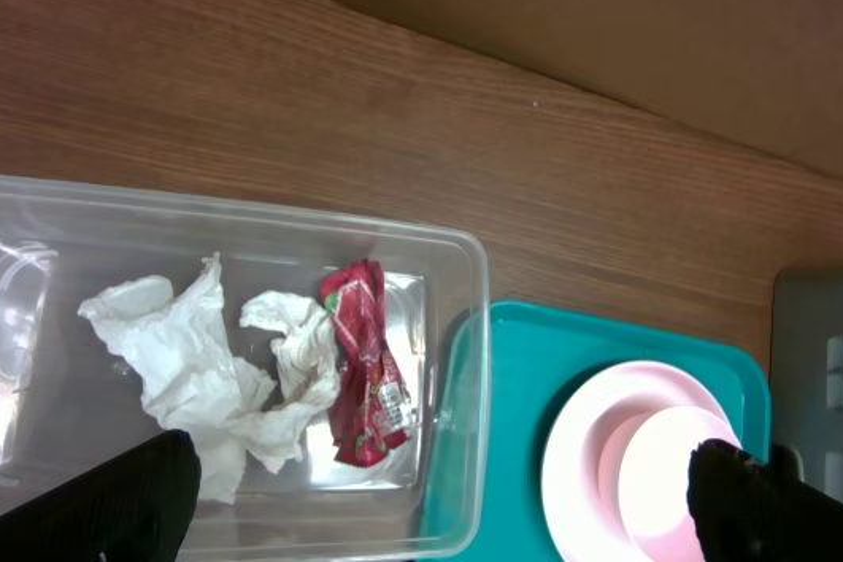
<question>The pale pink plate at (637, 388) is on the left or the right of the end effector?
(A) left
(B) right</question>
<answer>(B)</answer>
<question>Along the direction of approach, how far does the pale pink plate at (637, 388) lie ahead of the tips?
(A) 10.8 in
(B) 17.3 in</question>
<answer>(A)</answer>
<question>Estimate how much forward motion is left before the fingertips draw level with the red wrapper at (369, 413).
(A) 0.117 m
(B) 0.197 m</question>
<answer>(B)</answer>
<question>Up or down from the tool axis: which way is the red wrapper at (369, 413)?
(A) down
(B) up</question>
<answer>(A)</answer>
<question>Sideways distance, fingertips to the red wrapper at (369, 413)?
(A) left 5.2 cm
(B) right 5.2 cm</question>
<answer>(A)</answer>
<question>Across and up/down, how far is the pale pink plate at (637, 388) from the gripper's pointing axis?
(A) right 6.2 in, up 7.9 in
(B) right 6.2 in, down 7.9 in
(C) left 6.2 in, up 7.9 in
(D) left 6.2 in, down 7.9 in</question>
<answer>(B)</answer>
